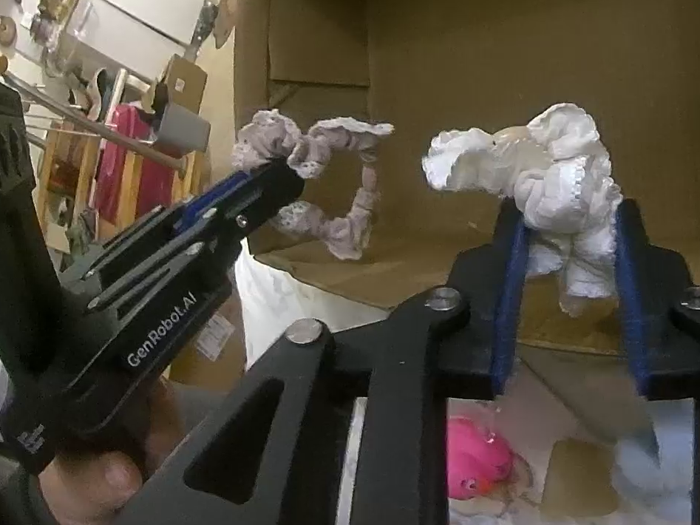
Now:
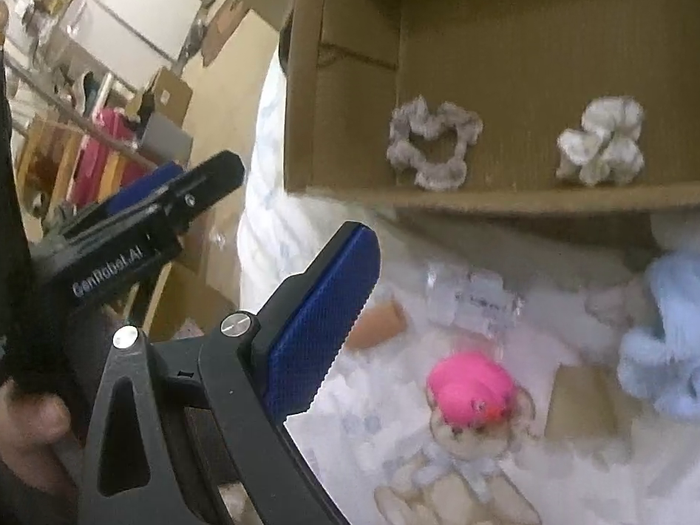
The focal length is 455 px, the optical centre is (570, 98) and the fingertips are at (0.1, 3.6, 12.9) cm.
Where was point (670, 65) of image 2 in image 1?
[683, 88]
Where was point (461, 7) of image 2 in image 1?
[432, 15]
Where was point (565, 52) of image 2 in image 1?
[552, 70]
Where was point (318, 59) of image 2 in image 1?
[268, 98]
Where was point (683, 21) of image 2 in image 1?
out of view
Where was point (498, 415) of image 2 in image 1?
[493, 483]
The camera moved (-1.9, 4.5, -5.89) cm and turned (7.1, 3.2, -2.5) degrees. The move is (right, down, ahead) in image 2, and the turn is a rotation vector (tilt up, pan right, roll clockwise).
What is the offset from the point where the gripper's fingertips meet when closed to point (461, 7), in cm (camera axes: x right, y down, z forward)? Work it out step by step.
Same point in image 1: (432, 15)
Lens distortion: small
Without the rotation = (432, 15) rotated by (-7.1, -3.2, 2.5) degrees = (409, 65)
Shift in y = 65 - 7 = 58 px
Pixels from centre = 65 - 98 = -33 px
Depth = (focal length * move down - pixels from centre * move ahead) / shift = (455 * 4.5 - (-33) * (-5.89)) / 58 = (2047.5 - 194.37) / 58 = 1853.13 / 58 = 32.0 cm
Right of the camera ≈ -8.0 cm
Down from the camera ≈ -6.7 cm
From the fingertips = (right, down, depth) - fingertips = (-8.0, -6.7, 32.0) - (0.1, 3.6, 12.9) = (-8.1, -10.3, 19.1) cm
Between the fingers? no
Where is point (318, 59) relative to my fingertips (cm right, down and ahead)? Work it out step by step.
Same point in image 1: (268, 98)
Lens distortion: too large to triangulate
Estimated depth ≈ 26.5 cm
Right of the camera ≈ -16.6 cm
Down from the camera ≈ -2.5 cm
From the fingertips = (right, down, depth) - fingertips = (-16.6, -2.5, 26.5) - (0.1, 3.6, 12.9) = (-16.7, -6.1, 13.6) cm
Between the fingers? no
